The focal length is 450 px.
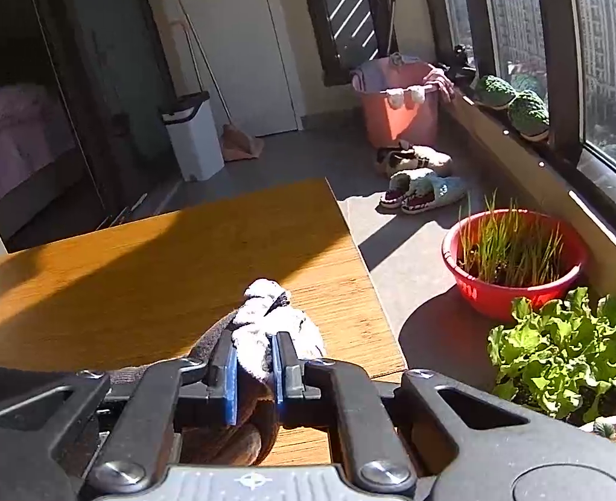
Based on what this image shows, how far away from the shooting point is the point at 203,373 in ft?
0.315

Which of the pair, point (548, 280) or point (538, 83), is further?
point (538, 83)

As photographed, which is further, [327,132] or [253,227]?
[327,132]

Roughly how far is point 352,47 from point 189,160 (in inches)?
42.93

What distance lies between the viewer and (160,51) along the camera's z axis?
220.2 cm

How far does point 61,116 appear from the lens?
6.705 feet

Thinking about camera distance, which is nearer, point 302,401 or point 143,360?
point 302,401

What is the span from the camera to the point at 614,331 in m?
0.634

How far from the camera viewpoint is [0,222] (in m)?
1.586

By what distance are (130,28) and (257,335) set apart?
92.62 inches

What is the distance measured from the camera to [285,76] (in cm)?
230.0

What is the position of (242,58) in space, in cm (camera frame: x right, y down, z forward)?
(-33.3, -102.8, 222.2)

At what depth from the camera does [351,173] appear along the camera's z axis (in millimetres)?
1792

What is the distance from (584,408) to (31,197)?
7.292 ft

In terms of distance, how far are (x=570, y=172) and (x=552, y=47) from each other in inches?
12.61

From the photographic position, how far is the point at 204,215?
422 mm

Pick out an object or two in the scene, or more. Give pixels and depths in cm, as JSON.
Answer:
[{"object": "pink bucket", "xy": [396, 104], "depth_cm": 172.8}, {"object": "sunlit wooden table", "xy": [127, 282], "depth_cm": 34.2}, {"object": "white bin", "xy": [193, 135], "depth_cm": 193.4}]

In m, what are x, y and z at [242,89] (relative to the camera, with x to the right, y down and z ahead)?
(-0.346, -0.876, 2.302)
